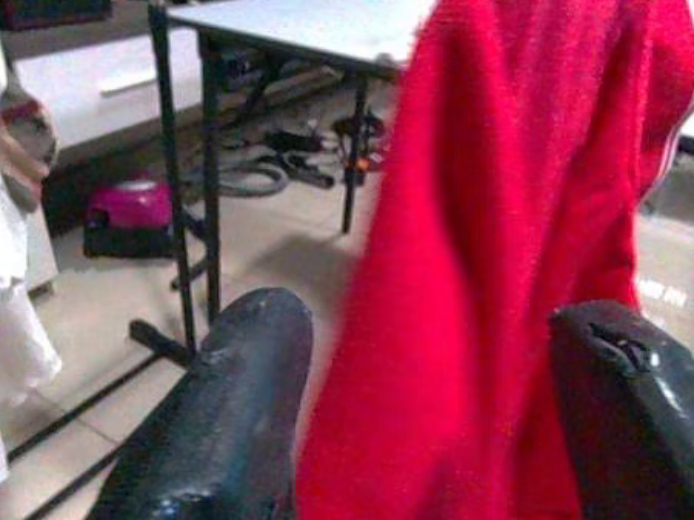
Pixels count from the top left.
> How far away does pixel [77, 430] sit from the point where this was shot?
Approx. 112.9 centimetres
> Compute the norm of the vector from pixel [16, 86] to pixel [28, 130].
Approx. 4.9 centimetres
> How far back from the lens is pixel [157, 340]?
Approx. 130.1 centimetres
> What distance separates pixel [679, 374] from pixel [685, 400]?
Approx. 0.5 centimetres
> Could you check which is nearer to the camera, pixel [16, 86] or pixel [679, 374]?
Pixel [679, 374]
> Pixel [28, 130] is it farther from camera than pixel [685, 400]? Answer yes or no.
Yes
